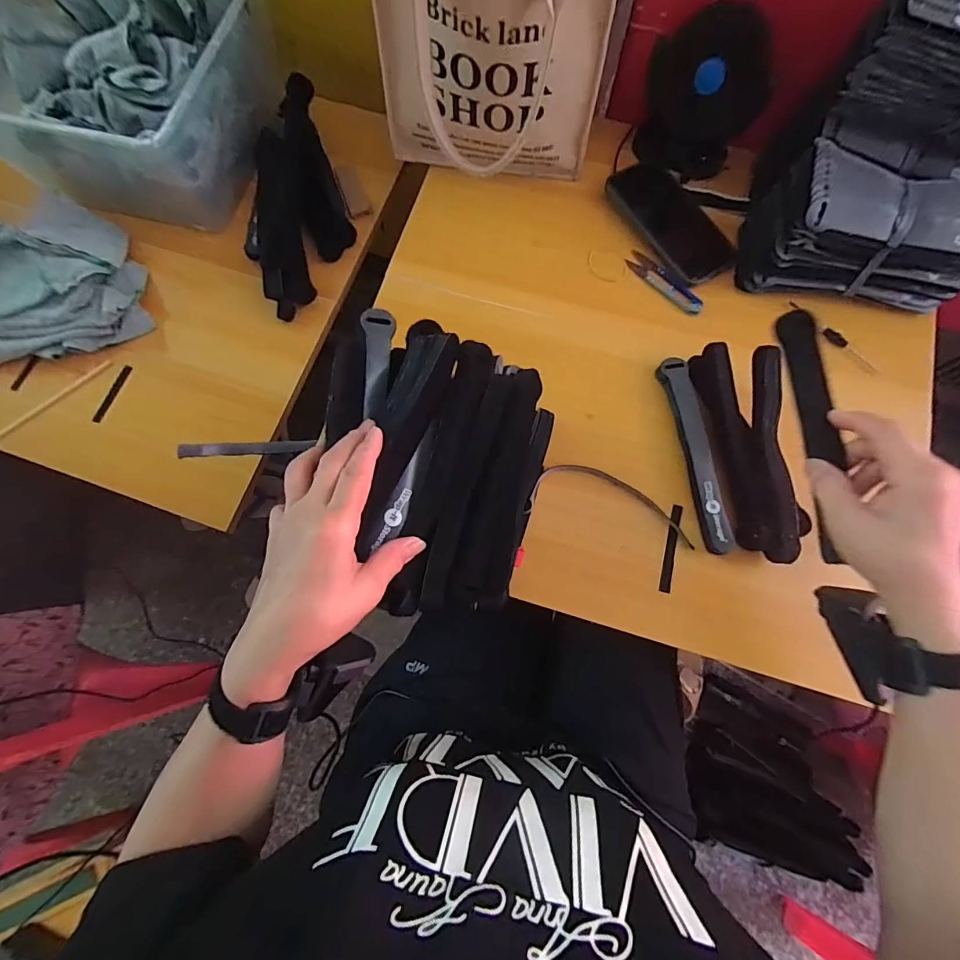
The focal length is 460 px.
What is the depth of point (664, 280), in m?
0.508
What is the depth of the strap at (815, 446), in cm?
35.8
